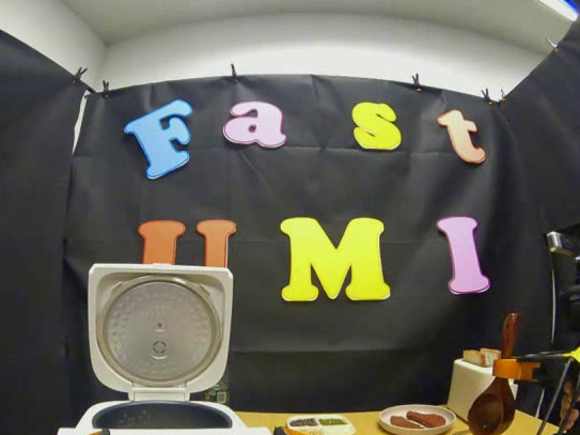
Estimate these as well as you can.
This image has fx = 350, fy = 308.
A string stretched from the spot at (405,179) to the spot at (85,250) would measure 1.14 metres.
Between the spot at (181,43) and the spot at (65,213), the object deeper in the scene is the spot at (181,43).
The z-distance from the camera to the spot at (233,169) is 1.18 metres.
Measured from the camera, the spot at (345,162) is 1.19 metres away.
